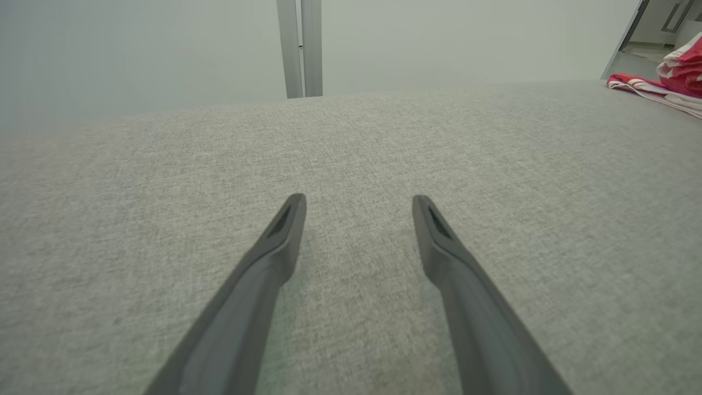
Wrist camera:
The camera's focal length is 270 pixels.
Query: For my depth test, please say which of the spot at (402, 220) and the grey upright post at (291, 51) is the farther object.
Result: The grey upright post at (291, 51) is further.
Query: Order the pale wall at (137, 50) and the spot at (552, 276) by distance to the camera: which is closest?
Result: Should be the spot at (552, 276).
Query: How far is the spot at (297, 47) from me, looking through this camera?
Result: I'd say 51.4 cm.
Query: what is distance of the spot at (263, 37) to the camera
Result: I'd say 48.4 cm.
Query: depth from camera for the spot at (259, 68)
Result: The spot at (259, 68) sits about 51.3 cm away.
